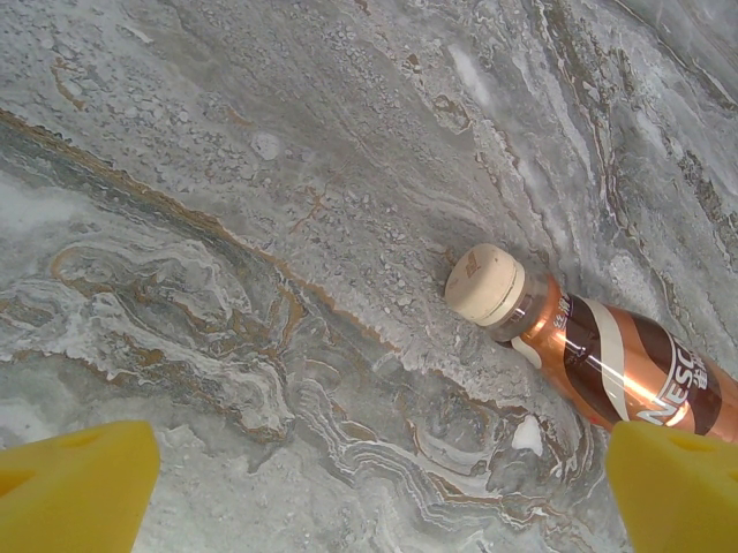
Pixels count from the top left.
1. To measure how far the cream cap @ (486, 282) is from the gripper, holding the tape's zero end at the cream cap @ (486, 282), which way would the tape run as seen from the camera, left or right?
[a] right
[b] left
b
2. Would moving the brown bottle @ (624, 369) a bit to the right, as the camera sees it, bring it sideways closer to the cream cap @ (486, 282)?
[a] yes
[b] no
b
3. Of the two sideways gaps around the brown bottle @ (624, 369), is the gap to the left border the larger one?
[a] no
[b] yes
b
